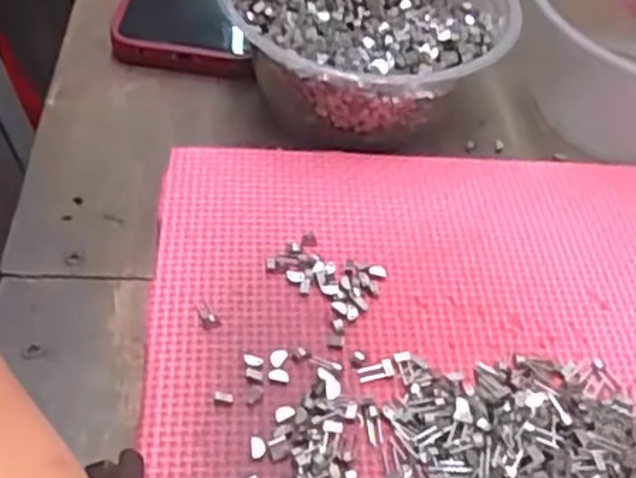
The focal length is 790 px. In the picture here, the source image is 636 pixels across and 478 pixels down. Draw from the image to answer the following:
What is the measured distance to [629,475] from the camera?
0.250m

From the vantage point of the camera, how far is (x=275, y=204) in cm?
33.2

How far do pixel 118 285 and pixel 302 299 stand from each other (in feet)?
0.248

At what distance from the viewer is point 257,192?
1.104ft

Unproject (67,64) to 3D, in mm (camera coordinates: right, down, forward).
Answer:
(-126, -88, 406)

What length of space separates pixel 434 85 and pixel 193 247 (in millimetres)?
126

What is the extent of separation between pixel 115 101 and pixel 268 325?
0.515 feet

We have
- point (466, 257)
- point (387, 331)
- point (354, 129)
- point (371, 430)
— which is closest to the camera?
point (371, 430)

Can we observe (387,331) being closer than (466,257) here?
Yes

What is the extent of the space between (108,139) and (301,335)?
145 millimetres

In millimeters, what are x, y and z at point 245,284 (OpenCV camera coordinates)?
(-27, 17, 300)

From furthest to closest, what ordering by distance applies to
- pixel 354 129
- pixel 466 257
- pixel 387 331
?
pixel 354 129 > pixel 466 257 > pixel 387 331

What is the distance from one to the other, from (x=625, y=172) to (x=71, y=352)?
0.257 m

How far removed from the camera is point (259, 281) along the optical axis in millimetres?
302

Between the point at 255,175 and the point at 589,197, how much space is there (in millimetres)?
149

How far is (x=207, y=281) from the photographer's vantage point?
0.986ft

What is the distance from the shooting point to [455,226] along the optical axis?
0.332 m

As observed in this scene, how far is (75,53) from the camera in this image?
0.412 m

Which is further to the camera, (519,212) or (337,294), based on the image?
(519,212)

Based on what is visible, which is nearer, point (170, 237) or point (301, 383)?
point (301, 383)

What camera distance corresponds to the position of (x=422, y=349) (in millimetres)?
290

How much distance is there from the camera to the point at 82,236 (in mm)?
334

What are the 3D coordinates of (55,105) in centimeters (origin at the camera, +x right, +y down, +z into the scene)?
(-12.5, -6.3, 38.3)
